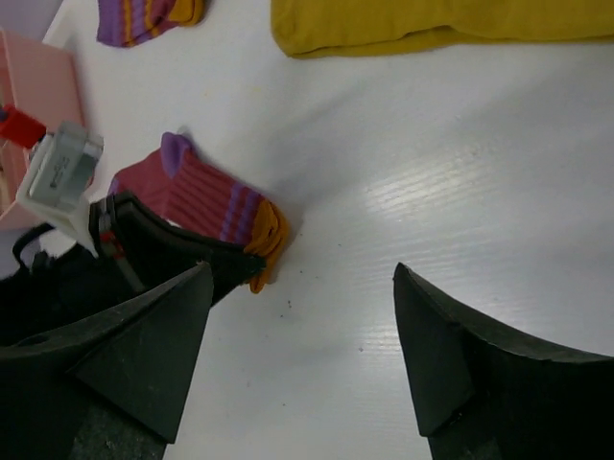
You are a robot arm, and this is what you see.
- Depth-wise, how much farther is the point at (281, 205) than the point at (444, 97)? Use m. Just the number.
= 0.094
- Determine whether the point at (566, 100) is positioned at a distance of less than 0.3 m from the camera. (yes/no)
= Yes
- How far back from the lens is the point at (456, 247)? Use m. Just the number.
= 0.234
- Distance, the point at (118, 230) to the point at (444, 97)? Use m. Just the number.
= 0.218
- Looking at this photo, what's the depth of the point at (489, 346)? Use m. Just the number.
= 0.071
